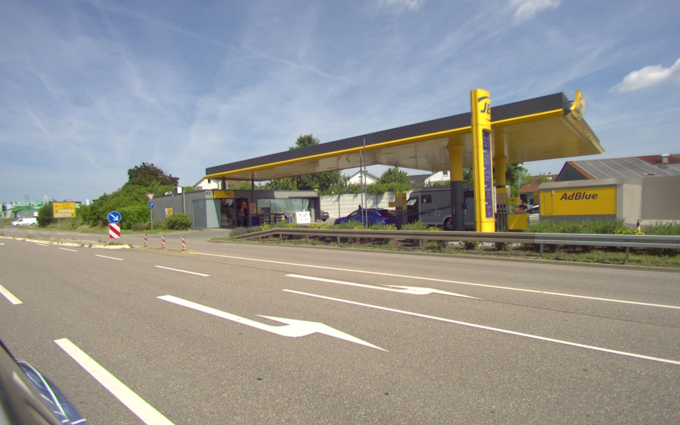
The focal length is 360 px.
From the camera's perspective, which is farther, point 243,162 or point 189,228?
point 189,228

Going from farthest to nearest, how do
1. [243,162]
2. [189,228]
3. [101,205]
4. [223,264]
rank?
1. [101,205]
2. [189,228]
3. [243,162]
4. [223,264]

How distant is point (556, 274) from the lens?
8596 millimetres

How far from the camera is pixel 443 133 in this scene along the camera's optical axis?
17702 millimetres

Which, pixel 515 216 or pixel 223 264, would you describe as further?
pixel 515 216

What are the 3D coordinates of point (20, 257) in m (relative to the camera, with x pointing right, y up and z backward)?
(-13.43, -1.85, -14.88)

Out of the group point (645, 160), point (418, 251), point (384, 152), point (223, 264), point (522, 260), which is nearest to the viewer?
point (522, 260)

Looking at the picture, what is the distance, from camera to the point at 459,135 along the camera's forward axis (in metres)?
18.0

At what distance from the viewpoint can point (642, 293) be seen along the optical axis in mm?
6449

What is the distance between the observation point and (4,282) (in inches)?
342

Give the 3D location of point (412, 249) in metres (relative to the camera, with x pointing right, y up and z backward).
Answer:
(2.77, -1.37, -13.70)

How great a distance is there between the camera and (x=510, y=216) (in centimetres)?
1931

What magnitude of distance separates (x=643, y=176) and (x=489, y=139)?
47.4m

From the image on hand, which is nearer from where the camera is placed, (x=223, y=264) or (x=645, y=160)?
(x=223, y=264)

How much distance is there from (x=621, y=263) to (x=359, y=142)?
14.4m

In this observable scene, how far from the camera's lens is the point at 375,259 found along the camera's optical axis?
1227 cm

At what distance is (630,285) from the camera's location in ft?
23.6

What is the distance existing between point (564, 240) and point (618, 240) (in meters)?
1.23

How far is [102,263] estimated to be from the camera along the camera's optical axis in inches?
497

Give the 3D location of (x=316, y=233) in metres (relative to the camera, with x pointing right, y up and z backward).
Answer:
(-1.12, -0.97, -17.04)

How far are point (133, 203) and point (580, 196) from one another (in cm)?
4621

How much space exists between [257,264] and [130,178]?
7643 cm

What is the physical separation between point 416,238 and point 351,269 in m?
4.32
